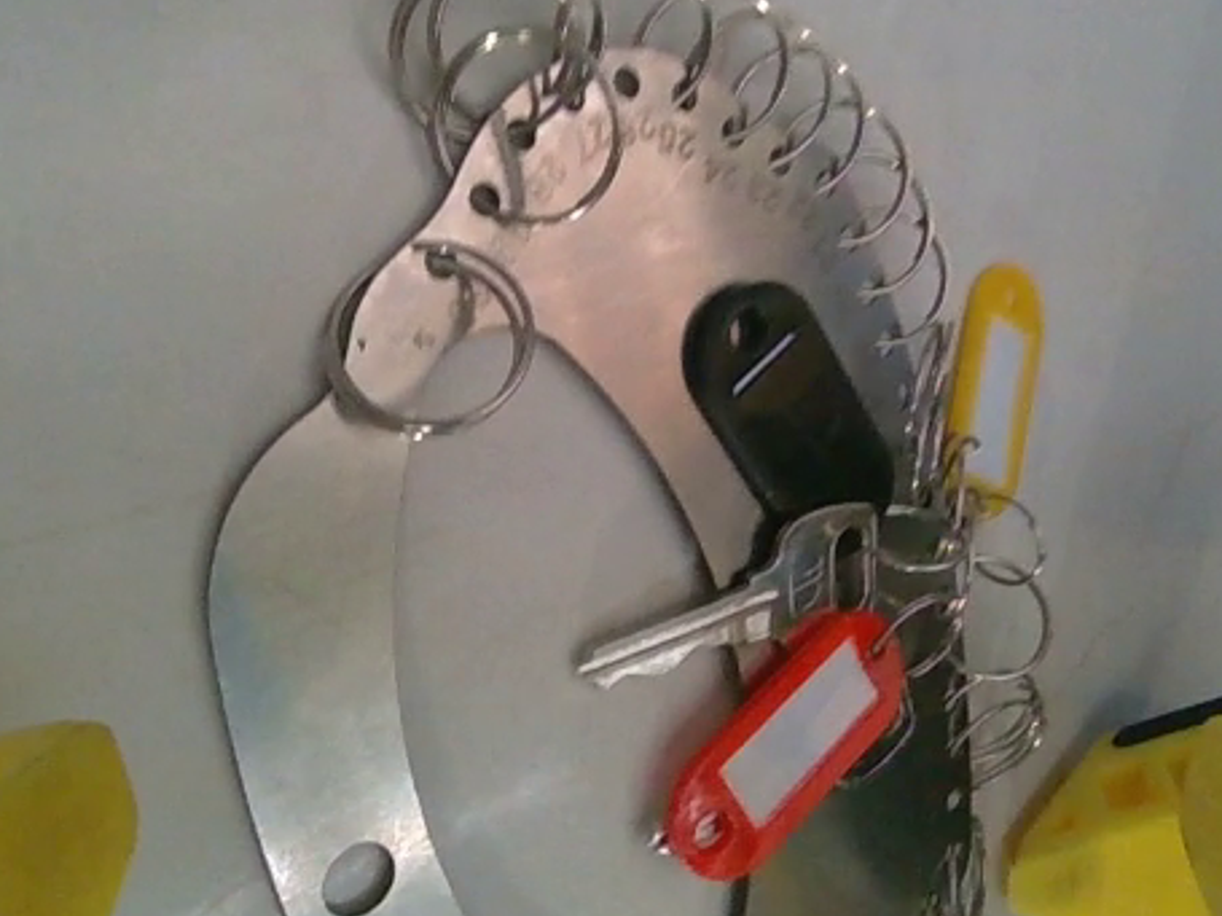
<question>In standard pixel coordinates, does the metal key at (x=793, y=584) have a smaller x-coordinate than the yellow tag at (x=1003, y=312)?</question>
<answer>yes</answer>
<question>Would it be wrong to deny that the yellow tag at (x=1003, y=312) is to the right of the red tag at (x=817, y=710), from the camera's perspective?</question>
<answer>yes</answer>
<question>With y measured upward from the image's bottom edge, which of the metal key at (x=793, y=584) or the yellow tag at (x=1003, y=312) comes first when sorting by y descending?</question>
<answer>the yellow tag</answer>
